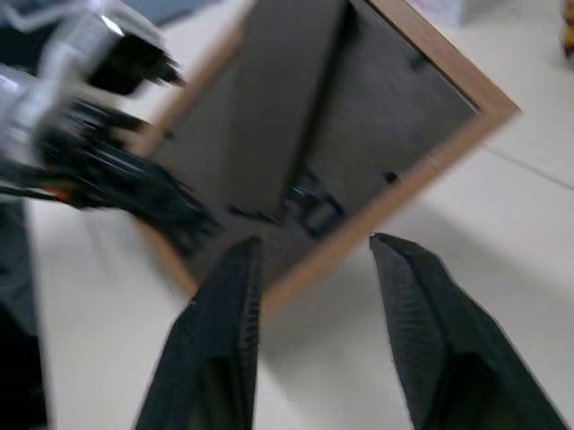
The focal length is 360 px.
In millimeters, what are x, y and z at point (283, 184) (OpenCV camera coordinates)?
(1, -14, 164)

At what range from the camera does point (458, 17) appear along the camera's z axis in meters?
0.42

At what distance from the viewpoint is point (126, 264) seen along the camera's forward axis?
287 millimetres

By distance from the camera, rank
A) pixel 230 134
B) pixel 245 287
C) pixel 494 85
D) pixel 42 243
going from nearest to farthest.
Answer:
pixel 245 287 < pixel 494 85 < pixel 230 134 < pixel 42 243

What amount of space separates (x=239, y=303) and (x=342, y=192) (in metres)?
0.10

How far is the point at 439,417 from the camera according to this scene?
0.07m

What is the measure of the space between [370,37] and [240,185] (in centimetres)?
8.8

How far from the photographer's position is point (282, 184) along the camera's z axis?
0.541 feet

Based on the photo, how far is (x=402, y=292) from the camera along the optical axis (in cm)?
7.7

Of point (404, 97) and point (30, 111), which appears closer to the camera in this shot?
point (404, 97)

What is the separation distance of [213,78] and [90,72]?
0.07 metres

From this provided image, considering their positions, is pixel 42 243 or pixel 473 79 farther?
pixel 42 243

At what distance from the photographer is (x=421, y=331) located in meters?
0.07

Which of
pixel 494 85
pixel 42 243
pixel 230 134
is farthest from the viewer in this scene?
pixel 42 243

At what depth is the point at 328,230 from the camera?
6.17 inches

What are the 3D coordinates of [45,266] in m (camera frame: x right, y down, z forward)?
(-0.206, 0.045, 0.304)

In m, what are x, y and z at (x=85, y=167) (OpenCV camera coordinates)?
(-0.108, -0.026, 0.193)

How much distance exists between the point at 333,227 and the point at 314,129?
0.04 m

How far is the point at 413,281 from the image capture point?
72 mm

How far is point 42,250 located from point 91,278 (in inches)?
2.90

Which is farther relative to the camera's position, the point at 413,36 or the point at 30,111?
the point at 30,111

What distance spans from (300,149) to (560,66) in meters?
0.33

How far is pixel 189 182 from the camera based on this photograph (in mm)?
190
